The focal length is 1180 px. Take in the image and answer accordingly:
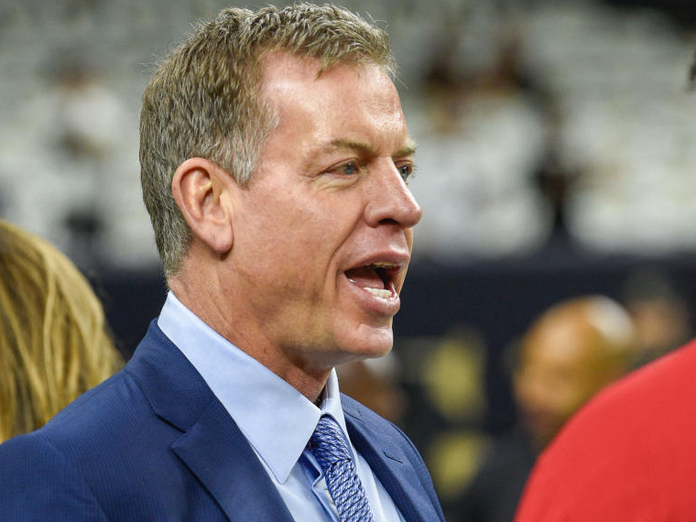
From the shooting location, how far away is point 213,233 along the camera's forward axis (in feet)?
5.67

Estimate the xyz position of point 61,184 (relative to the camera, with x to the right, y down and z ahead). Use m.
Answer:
(-2.19, -0.58, 9.07)

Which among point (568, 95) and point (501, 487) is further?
point (568, 95)

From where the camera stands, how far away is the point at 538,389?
469cm

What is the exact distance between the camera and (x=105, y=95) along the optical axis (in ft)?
30.2

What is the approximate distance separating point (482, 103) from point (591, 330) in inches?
224

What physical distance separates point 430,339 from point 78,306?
15.2 ft

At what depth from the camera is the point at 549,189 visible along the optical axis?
8442 mm

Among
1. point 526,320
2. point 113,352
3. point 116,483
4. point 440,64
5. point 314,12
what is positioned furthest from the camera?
point 440,64

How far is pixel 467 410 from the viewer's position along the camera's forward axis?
6.58 meters

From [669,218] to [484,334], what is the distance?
4376mm

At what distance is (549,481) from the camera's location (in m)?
1.30

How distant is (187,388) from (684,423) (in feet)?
2.40

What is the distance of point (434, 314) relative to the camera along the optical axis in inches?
267

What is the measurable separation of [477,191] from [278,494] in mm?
7295

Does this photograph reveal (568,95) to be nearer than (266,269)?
No

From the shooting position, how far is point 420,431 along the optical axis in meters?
6.41

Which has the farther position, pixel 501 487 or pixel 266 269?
pixel 501 487

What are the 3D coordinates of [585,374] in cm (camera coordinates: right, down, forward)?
(94, 45, 462)

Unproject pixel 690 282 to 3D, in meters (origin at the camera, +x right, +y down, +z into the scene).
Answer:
(2.11, 0.13, 7.19)

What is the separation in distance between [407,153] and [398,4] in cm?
1063

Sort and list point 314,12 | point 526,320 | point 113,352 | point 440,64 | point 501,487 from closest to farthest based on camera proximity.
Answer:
point 314,12
point 113,352
point 501,487
point 526,320
point 440,64

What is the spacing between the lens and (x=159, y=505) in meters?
1.50
